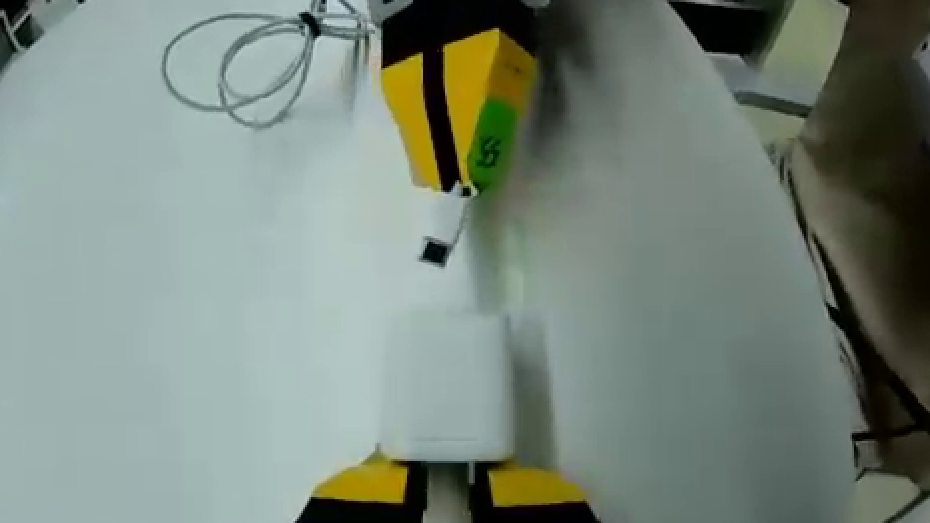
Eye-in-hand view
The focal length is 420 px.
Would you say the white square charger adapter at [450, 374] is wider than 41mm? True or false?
False
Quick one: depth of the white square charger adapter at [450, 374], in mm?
Approx. 99mm
